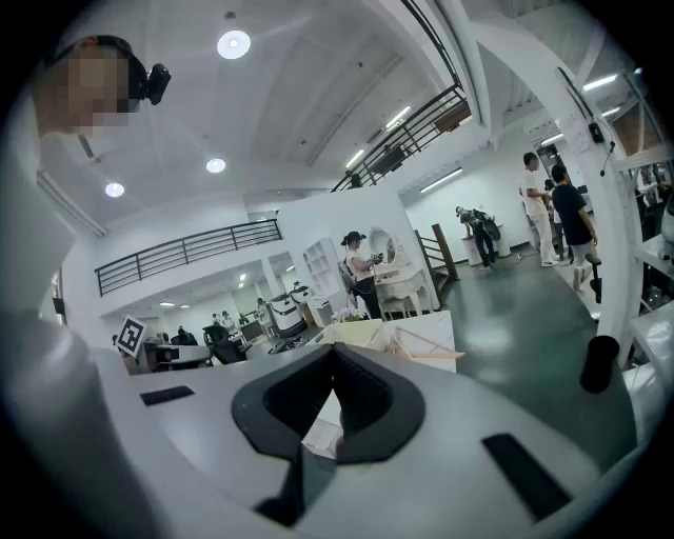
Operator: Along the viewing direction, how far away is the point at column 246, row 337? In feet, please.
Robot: 15.2 feet
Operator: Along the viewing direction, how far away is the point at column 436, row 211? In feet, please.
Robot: 11.8 feet
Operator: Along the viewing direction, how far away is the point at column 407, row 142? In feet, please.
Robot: 10.1 feet
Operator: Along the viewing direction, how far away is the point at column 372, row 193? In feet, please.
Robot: 7.8 feet
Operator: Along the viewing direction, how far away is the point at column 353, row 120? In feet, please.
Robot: 14.5 feet
